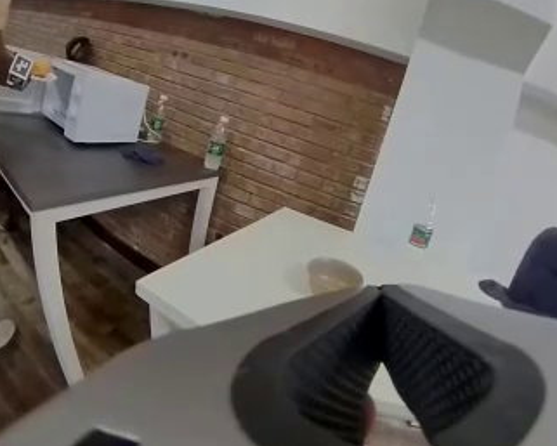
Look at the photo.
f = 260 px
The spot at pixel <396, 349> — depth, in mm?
98
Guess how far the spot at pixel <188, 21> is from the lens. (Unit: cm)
105.0
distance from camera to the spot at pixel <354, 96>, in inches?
34.7
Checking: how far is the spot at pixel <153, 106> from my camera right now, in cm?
121.6
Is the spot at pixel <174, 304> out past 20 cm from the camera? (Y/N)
Y
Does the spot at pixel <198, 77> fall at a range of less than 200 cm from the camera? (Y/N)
Y
